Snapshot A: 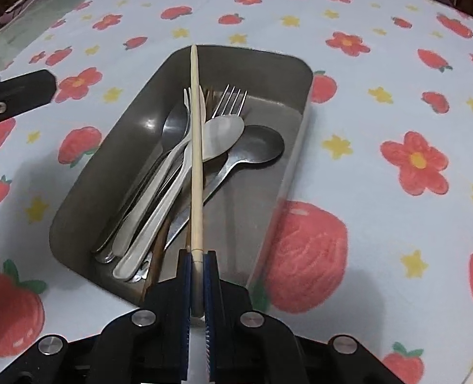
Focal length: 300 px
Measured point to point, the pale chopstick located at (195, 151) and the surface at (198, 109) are 3 cm apart.
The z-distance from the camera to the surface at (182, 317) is 8 cm.
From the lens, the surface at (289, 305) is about 18 cm away.
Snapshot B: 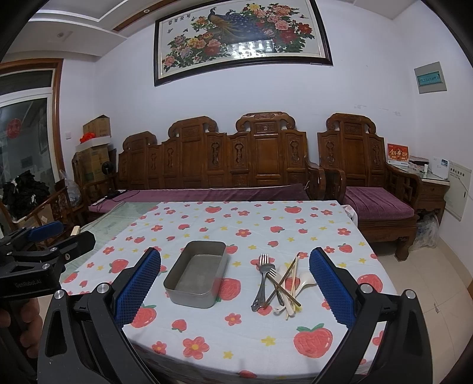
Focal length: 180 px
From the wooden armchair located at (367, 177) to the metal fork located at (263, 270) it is 144 cm.
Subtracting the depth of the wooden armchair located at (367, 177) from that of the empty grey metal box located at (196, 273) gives -83 cm.
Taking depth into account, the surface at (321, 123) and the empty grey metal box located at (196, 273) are 154 cm apart.
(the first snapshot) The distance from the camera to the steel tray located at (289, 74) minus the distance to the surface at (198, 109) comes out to 5 cm.
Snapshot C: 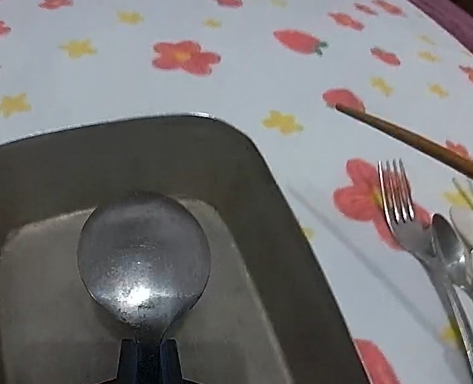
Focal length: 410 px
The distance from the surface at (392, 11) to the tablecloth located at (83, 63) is 46 cm.
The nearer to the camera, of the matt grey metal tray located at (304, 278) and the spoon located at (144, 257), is the spoon.
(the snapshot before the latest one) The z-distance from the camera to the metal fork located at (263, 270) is 45 cm.
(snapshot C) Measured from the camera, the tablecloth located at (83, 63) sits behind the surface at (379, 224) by 5 cm.
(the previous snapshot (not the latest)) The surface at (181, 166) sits 171 cm from the camera.
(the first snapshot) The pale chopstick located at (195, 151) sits 16 cm from the camera.
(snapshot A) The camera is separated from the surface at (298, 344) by 7 cm.
